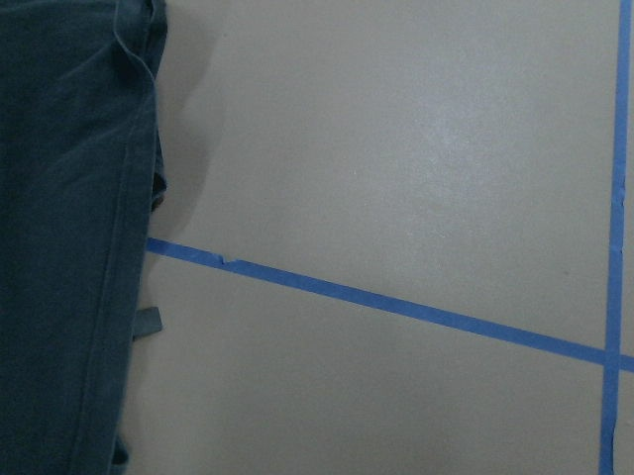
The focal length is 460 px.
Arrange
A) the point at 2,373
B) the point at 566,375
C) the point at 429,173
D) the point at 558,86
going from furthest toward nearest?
the point at 558,86 → the point at 429,173 → the point at 566,375 → the point at 2,373

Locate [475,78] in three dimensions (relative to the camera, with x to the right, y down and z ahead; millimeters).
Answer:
(127, -128, 370)

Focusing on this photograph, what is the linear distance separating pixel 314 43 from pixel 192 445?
0.312 metres

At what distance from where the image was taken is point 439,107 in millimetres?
360

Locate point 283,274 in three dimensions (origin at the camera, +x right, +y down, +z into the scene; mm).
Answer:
(-23, 26, 310)

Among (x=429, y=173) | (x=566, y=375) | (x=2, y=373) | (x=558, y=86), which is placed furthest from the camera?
(x=558, y=86)

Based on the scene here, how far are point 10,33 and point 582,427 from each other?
0.495 meters

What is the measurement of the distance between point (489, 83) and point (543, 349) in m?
0.210

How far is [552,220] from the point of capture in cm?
33.0

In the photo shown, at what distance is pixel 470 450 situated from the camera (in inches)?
10.89

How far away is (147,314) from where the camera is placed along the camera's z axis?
0.977 feet

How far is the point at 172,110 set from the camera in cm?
35.3

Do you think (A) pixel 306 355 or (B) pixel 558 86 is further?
(B) pixel 558 86

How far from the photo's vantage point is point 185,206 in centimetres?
32.6

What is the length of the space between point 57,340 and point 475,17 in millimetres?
403

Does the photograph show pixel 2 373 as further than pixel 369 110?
No

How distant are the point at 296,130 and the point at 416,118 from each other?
0.094 meters

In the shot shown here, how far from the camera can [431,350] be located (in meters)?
0.296

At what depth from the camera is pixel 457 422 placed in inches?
11.10

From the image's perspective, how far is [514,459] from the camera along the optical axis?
0.903 feet

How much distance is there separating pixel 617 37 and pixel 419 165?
0.221m

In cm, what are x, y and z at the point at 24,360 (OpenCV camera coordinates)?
(-17.6, 7.5, 27.3)

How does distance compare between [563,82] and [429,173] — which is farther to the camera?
[563,82]
